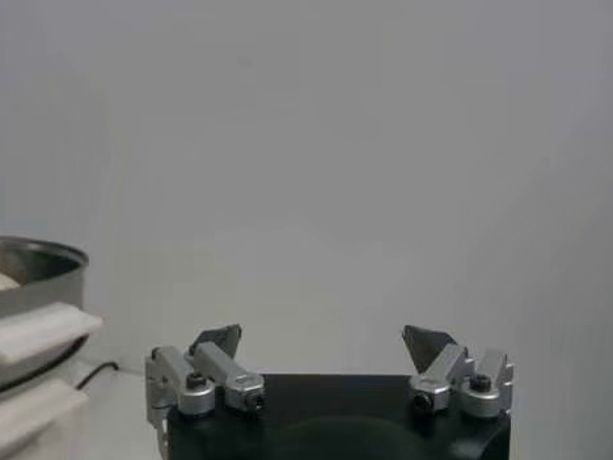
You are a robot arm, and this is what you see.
Question: distance camera the spot at pixel x=518, y=292
A. 100.6 cm B. 49.3 cm C. 143.8 cm D. 70.4 cm
Answer: B

Question: Which has the lower depth value, the spot at pixel x=533, y=87 or the spot at pixel x=181, y=215?
A. the spot at pixel x=181, y=215 B. the spot at pixel x=533, y=87
Answer: B

Question: From where this photo was taken, how far away is the spot at pixel x=239, y=427?
A. 13.6 cm B. 27.3 cm C. 54.9 cm
Answer: A

Question: Let me know the depth of the spot at pixel x=246, y=171.
A. 99.7 cm B. 57.9 cm
Answer: B

Question: If you measured straight from the spot at pixel x=533, y=87 to the spot at pixel x=181, y=215 with a ruler, what would you get?
A. 46.5 cm B. 25.5 cm C. 14.0 cm D. 7.7 cm
Answer: A

Question: Tell me how far into the scene the spot at pixel x=291, y=203 sits, measured from the camera.
A. 15.7 cm B. 29.7 cm C. 56.3 cm D. 106.6 cm
Answer: C

Question: Work out how far the spot at pixel x=76, y=80 is from the camera's viewpoint.
A. 64.7 cm B. 43.0 cm C. 146.3 cm D. 97.3 cm
Answer: A

Question: What is the true 3D distance from the spot at pixel x=291, y=203 to the spot at pixel x=76, y=80?
A. 38.5 cm B. 114.9 cm C. 22.3 cm D. 66.6 cm
Answer: A

